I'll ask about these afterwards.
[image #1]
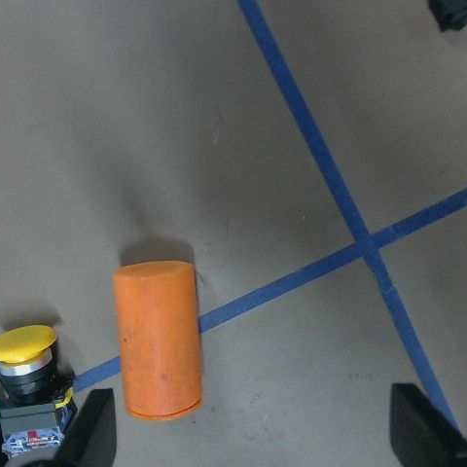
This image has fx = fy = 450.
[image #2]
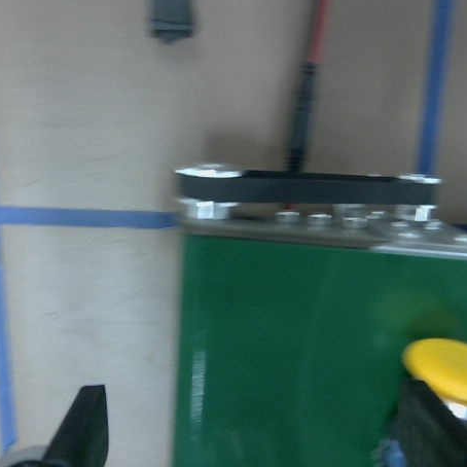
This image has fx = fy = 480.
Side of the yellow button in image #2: right.
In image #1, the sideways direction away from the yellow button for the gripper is right.
